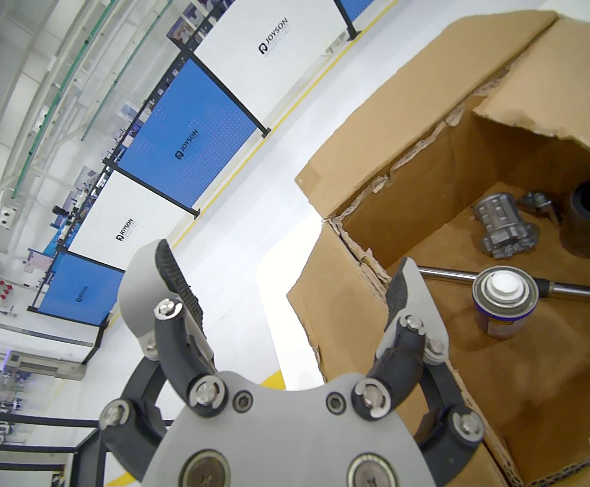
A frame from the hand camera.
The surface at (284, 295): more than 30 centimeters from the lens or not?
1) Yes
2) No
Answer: 1
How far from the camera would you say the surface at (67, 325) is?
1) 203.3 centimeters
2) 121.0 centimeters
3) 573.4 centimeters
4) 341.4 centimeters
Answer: 4
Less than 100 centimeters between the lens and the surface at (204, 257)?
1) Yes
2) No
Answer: 2
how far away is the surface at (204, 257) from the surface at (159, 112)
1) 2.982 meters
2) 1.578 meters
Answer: 2
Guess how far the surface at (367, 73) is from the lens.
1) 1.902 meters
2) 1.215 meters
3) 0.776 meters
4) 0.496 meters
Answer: 1
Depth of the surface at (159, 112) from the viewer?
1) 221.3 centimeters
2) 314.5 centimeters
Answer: 1
